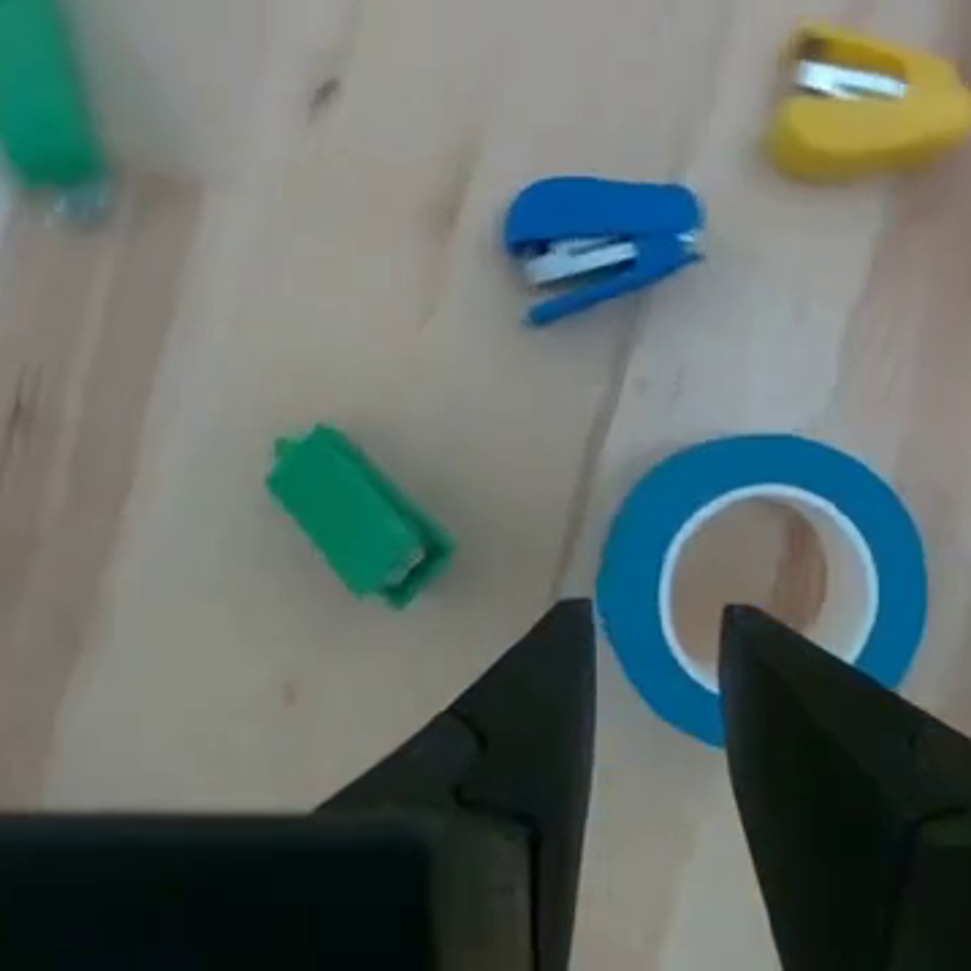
<question>Which one, the small yellow stapler seen at (877, 93) or the small blue stapler seen at (608, 240), is farther from the gripper's fingertips?</question>
<answer>small yellow stapler</answer>
<question>In this photo, is the small green stapler seen at (359, 516) on the left or the right side of the gripper?</question>
<answer>left</answer>
<question>Picture-wise, does getting the small blue stapler seen at (608, 240) to the small green stapler seen at (359, 516) require moving it down or up?</question>
<answer>down</answer>
<question>Which horizontal direction in the frame should the gripper slide to line up with the blue tape roll seen at (763, 584)?</question>
<answer>right</answer>
<question>Looking at the frame, which way is the small blue stapler seen at (608, 240) from the blue tape roll seen at (763, 584), up or down?</question>
<answer>up</answer>
